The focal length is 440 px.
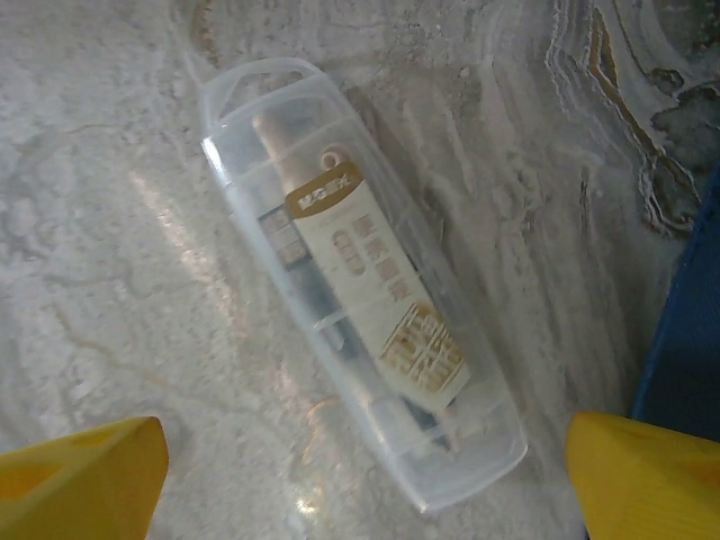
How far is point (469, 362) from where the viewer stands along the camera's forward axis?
0.435 ft

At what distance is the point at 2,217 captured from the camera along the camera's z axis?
14.2 centimetres

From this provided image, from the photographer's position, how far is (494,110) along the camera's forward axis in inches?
5.02

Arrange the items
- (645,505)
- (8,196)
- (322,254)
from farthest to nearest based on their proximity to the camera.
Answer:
(8,196) > (322,254) > (645,505)

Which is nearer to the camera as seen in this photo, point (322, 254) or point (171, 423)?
point (322, 254)

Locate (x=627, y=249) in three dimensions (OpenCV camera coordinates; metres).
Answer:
(0.080, -0.006, 0.131)

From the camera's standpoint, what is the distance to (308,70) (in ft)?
0.424

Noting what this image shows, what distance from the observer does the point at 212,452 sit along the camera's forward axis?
15.1 centimetres

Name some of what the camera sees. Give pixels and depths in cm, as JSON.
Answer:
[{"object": "student bag", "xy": [692, 326], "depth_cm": 12.8}]

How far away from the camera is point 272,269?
0.138 meters

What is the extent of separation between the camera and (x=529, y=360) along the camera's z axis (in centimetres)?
13.9

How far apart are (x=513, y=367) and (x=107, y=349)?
135 millimetres

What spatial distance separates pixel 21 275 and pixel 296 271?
0.094 meters

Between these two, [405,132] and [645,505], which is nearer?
[645,505]

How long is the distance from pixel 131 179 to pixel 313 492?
0.120 metres

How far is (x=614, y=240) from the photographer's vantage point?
5.17 inches

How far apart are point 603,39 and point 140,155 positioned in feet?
0.464

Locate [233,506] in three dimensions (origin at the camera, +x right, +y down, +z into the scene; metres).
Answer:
(-0.045, 0.084, 0.154)
